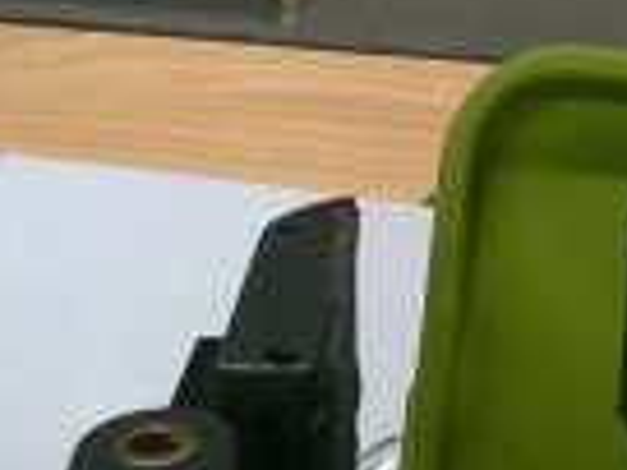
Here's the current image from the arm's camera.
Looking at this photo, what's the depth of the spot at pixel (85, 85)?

about 14.7 in

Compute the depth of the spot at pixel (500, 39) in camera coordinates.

about 56.1 in

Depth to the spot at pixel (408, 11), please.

about 59.4 in

